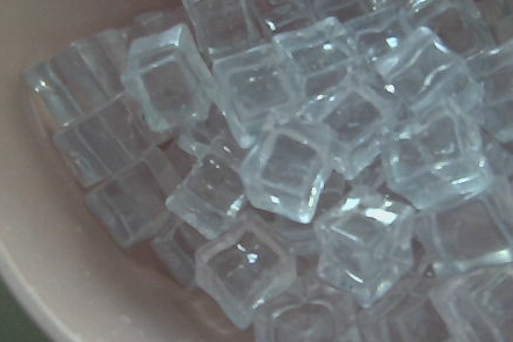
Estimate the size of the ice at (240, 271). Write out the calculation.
Real span ≈ 2.8 cm
Opposite edges: (213, 297), (274, 240)
Span in the image = √((274 - 213)² + (297 - 240)²) = 83 px
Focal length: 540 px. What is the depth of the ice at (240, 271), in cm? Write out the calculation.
Depth = focal length × real span / span in the image = 540 × 2.8 / 83 = 18.2 cm
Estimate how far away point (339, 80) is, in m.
0.184
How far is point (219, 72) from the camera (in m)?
0.185
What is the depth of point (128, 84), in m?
0.180
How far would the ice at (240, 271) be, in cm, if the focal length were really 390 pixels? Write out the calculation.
Depth = focal length × real span / span in the image = 390 × 2.8 / 83 = 13.2 cm
